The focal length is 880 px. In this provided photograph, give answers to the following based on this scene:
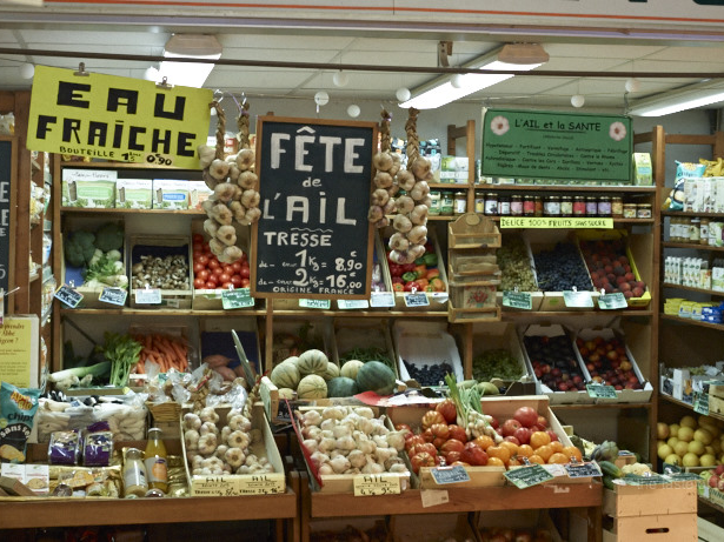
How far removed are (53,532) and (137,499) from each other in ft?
2.05

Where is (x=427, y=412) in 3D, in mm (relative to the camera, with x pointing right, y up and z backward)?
(303, -650, -4070)

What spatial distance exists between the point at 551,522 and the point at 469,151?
3439mm

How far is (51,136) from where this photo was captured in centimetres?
330

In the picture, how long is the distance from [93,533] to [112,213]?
3.62 meters

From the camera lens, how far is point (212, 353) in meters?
6.91

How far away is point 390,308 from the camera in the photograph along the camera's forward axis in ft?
22.4

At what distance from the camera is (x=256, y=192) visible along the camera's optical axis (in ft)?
11.5

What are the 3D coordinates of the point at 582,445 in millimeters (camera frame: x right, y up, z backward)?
(1008, -798, -4053)

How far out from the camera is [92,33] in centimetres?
483

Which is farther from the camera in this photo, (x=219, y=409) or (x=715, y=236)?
(x=715, y=236)

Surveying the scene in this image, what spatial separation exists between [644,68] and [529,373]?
2459 millimetres

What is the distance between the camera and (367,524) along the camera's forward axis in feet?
13.4

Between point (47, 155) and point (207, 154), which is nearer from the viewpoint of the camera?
point (207, 154)

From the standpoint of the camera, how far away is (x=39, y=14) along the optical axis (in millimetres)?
2806

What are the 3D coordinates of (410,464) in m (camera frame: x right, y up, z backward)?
(0.20, -0.81, -3.68)

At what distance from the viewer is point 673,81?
21.3 feet

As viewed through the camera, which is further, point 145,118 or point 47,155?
point 47,155

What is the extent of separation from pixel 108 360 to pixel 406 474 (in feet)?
12.4

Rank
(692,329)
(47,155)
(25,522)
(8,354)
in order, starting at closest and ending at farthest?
(25,522) → (8,354) → (47,155) → (692,329)

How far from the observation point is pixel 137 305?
6.57 meters

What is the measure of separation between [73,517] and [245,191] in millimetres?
1412

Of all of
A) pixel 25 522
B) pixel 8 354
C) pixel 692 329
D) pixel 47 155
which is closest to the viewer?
pixel 25 522
